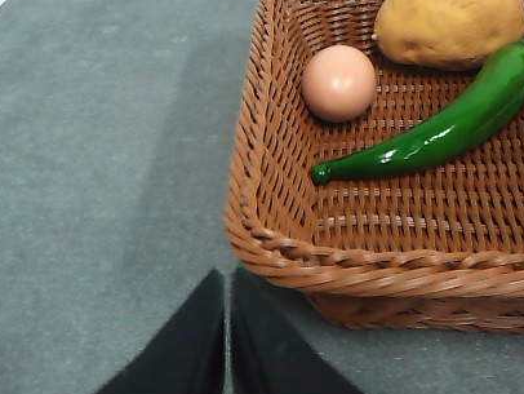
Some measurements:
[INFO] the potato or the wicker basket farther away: The potato
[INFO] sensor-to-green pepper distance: 30.2 cm
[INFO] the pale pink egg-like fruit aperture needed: 4.3 cm
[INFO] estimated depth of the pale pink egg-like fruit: 33.1 cm
